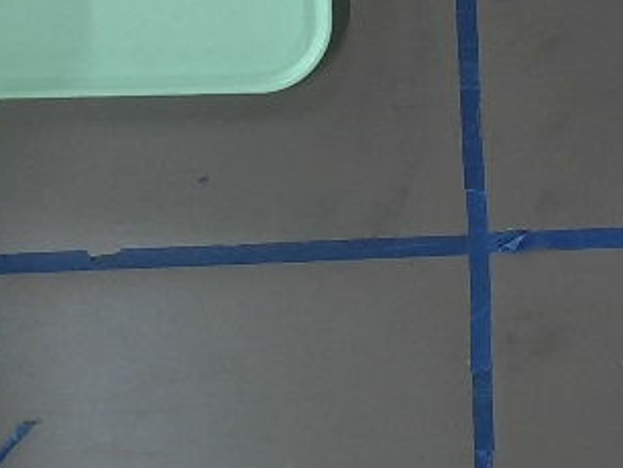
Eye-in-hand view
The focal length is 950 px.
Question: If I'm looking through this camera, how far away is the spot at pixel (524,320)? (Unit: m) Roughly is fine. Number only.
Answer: 0.46

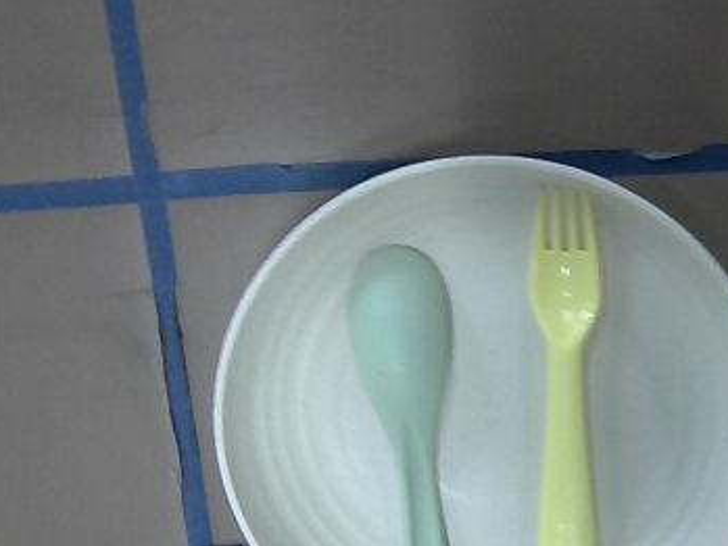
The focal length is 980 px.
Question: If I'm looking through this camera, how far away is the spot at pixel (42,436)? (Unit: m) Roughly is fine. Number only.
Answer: 0.39

